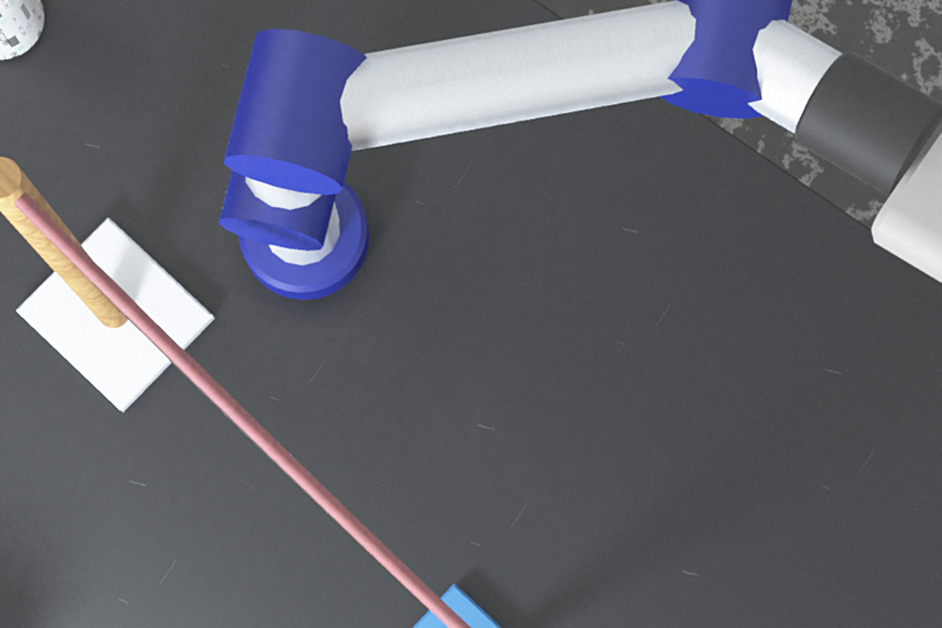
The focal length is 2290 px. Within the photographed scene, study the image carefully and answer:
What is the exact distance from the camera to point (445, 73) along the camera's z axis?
135.4 centimetres

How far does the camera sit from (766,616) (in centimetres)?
166.4

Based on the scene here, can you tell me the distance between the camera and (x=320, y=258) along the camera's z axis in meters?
1.678

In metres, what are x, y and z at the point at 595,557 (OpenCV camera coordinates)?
(0.091, 0.178, 1.673)

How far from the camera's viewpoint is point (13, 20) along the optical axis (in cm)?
168.1

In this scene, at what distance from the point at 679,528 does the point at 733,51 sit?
43.9cm

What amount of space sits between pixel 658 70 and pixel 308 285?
1.312 feet

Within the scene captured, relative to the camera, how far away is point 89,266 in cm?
135.2

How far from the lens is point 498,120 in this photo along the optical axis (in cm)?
137.6

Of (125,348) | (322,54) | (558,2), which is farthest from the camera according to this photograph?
(558,2)

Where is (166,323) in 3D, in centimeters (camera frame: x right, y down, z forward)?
(-22.5, 0.7, 169.4)

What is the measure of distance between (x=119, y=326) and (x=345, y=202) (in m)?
0.190

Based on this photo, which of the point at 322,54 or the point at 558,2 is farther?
the point at 558,2

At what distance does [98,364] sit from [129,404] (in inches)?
1.46

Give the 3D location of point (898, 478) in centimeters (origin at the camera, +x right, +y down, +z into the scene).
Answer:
(31.3, 12.1, 168.2)

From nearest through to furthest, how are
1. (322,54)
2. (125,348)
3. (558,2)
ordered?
(322,54) → (125,348) → (558,2)

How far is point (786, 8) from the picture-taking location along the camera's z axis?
139.6cm

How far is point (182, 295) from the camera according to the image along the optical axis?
1.698 m

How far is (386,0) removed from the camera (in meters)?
1.756

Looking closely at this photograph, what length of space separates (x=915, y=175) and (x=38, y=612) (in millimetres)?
724

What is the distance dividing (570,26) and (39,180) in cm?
53.0

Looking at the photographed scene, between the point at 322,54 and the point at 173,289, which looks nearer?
the point at 322,54
